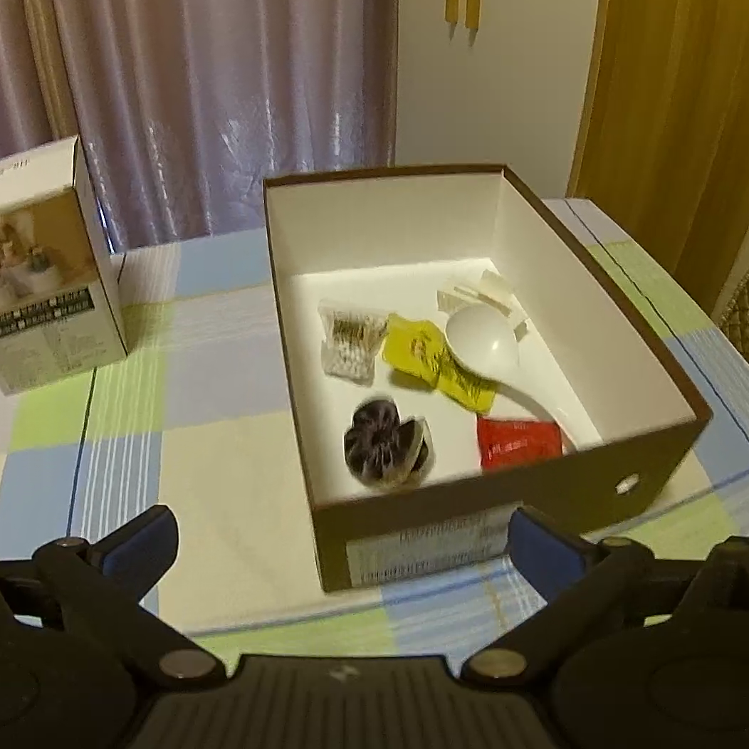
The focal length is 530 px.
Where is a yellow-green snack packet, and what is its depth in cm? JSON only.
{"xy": [418, 352], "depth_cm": 41.9}
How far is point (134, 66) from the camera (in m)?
1.07
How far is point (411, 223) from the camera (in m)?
0.51
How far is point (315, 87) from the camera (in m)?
1.24
